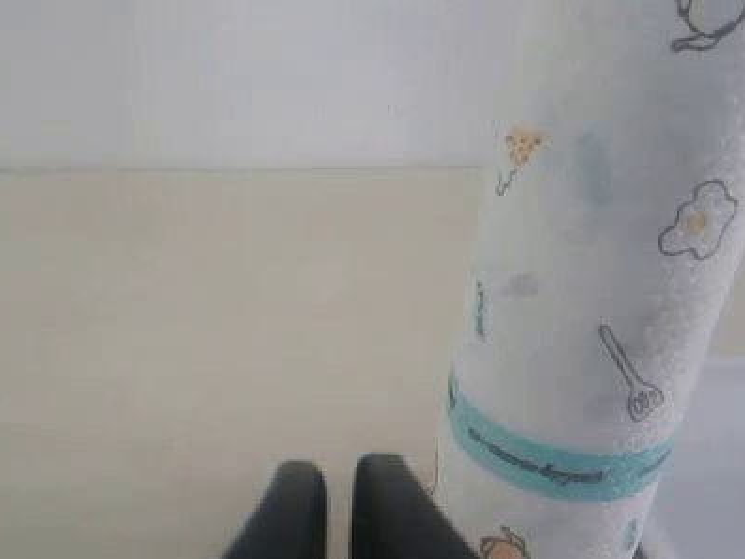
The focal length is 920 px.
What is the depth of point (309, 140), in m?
0.674
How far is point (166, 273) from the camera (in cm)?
55.1
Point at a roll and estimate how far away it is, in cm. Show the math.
Position in the image: (625, 270)
Endpoints: (491, 183), (735, 272)
Size in pixels = sqrt((735 - 491)^2 + (272 - 183)^2) = 260 px
Real size: about 7.5 cm
Depth = focal length * real size / size in pixels = 920 * 7.5 / 260 = 26.5 cm
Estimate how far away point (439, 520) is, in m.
0.098
